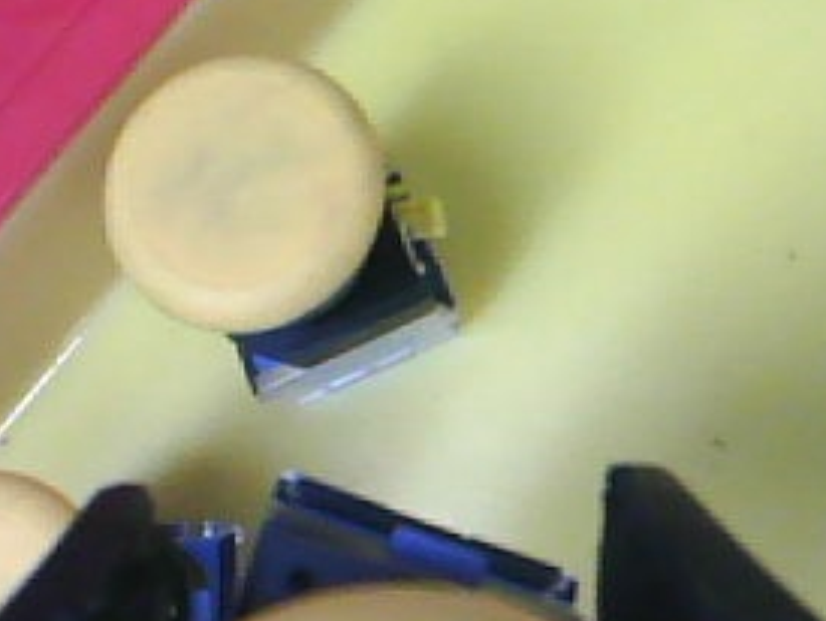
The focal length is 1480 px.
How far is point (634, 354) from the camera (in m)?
0.254
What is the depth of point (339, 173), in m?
0.193
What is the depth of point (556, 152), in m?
0.267
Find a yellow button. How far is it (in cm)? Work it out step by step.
Position in the image: (245, 167)
Opposite edges: (107, 195), (384, 195)
Size in the image = 384 − 107 = 277 px
True size ≈ 3.7 cm
Distance from the camera = focal length × true size / size in the image = 1480 × 3.7 / 277 = 19.8 cm
